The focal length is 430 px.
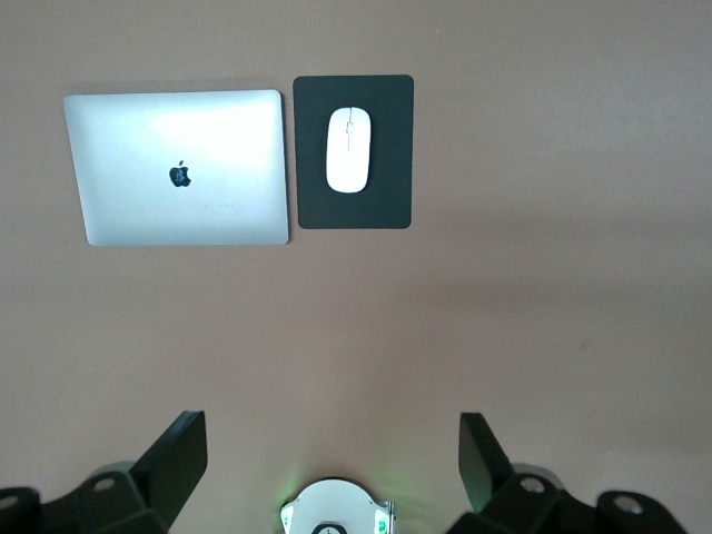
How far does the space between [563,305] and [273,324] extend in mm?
445

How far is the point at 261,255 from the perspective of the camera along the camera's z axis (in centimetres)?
64.3

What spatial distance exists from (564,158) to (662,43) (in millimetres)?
181

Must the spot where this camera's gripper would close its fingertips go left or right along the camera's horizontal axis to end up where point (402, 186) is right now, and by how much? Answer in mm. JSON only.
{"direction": "right", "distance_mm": 71}

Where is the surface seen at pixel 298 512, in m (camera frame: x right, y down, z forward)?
(-0.101, 0.401, 0.715)

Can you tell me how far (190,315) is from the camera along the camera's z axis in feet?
2.200

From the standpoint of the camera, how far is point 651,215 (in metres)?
0.614

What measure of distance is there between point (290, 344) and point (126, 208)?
317 mm

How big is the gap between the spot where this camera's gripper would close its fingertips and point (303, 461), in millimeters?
632

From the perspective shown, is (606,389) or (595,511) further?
(606,389)

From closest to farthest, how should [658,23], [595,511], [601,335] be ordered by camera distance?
[595,511] → [658,23] → [601,335]

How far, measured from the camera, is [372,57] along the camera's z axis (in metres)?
0.571

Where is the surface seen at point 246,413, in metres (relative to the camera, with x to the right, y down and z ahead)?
(-0.187, 0.234, 0.712)

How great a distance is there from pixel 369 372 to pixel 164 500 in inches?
22.84

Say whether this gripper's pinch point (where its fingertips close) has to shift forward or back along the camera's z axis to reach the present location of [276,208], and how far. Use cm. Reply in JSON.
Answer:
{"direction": "forward", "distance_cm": 45.4}

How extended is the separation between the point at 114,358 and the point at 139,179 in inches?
11.63

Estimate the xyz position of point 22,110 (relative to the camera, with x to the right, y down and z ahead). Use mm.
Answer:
(-472, -226, 600)

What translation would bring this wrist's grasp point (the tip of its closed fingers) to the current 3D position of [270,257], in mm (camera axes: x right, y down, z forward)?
(-122, -84, 479)

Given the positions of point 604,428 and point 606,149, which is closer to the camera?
point 606,149

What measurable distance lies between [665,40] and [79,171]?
820mm

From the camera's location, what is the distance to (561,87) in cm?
57.5

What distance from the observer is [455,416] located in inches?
27.72

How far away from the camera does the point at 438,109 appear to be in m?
0.586

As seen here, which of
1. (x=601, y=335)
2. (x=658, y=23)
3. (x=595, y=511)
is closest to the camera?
(x=595, y=511)

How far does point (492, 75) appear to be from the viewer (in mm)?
573

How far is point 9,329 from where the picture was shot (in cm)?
68.5

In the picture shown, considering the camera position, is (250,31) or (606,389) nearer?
(250,31)
